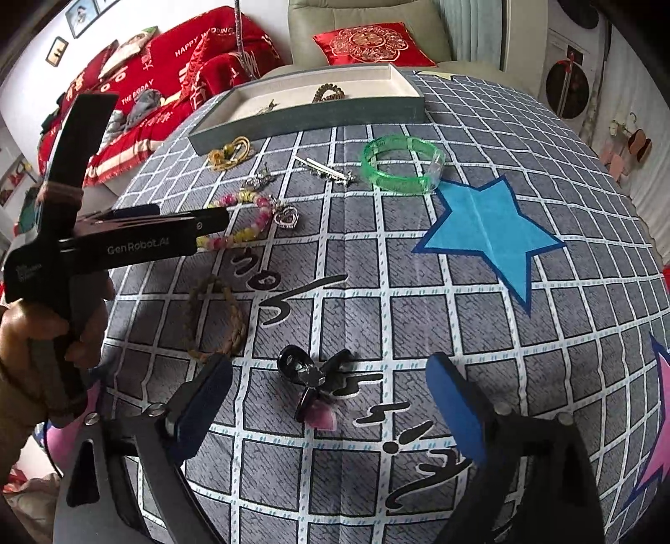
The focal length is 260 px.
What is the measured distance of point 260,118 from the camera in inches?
9.49

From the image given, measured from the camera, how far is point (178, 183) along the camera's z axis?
0.838 ft

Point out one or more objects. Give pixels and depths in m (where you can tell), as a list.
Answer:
- grey checked cloth (377, 260): 0.159 m
- red sofa throw (168, 67)
- blue star (486, 226): 0.160 m

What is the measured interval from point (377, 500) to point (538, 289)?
0.159 meters

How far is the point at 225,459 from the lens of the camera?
11.0 centimetres

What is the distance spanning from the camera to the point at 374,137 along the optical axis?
23.2cm

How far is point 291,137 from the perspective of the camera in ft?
0.843

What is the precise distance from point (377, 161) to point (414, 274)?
12.1cm

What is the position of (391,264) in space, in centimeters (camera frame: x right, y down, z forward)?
(3.9, -1.3, 15.6)

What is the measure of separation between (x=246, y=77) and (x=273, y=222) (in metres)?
0.937

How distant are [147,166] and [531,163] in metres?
0.531

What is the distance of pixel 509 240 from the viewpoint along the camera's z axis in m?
0.151

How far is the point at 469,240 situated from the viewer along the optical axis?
15.6 cm

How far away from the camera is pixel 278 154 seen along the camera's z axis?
0.789ft

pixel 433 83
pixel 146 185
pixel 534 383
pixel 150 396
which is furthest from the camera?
pixel 433 83

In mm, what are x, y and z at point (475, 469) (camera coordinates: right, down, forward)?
(73, 92, 88)

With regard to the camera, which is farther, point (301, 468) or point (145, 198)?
point (145, 198)

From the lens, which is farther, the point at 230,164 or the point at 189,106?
the point at 189,106
